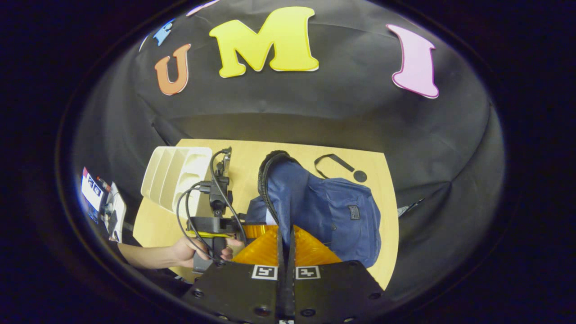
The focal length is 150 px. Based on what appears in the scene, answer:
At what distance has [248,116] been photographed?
0.551m

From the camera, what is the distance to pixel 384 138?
48.6 cm

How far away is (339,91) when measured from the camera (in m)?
0.374

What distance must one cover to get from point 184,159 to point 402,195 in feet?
3.728

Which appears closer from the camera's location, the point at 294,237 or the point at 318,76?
the point at 294,237

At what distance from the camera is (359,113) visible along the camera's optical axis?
16.57 inches

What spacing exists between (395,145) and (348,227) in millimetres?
435

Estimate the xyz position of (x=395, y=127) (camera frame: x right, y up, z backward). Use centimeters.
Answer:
(41.1, 20.5, -41.3)

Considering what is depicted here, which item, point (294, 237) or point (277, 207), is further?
point (277, 207)

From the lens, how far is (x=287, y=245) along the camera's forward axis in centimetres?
11.1

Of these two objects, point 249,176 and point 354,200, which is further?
point 249,176

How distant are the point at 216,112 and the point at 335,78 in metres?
0.514

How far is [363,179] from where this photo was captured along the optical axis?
0.511 metres

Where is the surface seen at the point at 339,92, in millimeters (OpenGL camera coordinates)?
(173, 297, -377)

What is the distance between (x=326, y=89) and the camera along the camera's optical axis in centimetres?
38.3

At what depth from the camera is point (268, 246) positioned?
0.102 metres

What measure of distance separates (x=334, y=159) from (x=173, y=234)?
76.5 cm

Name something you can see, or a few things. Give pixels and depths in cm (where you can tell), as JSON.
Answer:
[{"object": "light wooden table", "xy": [387, 211], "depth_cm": 42.9}, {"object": "thin black strap", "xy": [343, 163], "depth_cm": 56.1}, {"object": "white slotted bookshelf", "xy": [173, 173]}, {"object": "dark blue schoolbag", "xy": [328, 211]}]
